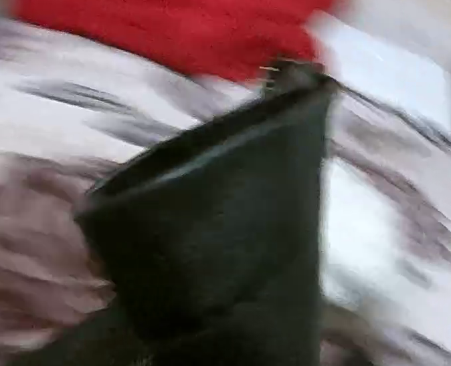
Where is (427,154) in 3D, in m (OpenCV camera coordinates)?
(0.588, -0.096, 1.096)

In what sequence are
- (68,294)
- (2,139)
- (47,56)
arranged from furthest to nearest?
(47,56) → (2,139) → (68,294)

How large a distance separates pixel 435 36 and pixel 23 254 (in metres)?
1.653

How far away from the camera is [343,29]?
1.383 m

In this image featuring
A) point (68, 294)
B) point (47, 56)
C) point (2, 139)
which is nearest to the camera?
point (68, 294)

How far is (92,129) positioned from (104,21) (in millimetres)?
489

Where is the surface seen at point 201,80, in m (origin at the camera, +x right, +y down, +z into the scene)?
(-0.054, -0.238, 0.928)

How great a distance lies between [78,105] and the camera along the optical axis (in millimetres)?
688

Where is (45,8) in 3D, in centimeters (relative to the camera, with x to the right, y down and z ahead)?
(-49.7, -50.1, 99.9)

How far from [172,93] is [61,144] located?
1.008ft

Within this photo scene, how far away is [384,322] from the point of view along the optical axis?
510mm

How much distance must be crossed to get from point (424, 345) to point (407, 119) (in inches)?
36.28

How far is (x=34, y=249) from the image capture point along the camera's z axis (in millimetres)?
418

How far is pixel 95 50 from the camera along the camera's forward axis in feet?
2.942

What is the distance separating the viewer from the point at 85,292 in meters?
0.397

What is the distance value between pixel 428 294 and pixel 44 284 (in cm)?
57.1

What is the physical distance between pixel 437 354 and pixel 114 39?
3.148ft

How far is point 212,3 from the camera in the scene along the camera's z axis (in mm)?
982

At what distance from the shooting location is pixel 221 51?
37.65 inches

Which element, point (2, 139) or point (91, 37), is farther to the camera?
point (91, 37)

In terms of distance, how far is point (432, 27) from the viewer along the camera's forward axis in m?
1.439

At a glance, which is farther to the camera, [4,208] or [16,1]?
[16,1]

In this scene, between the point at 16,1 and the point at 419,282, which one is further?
the point at 16,1
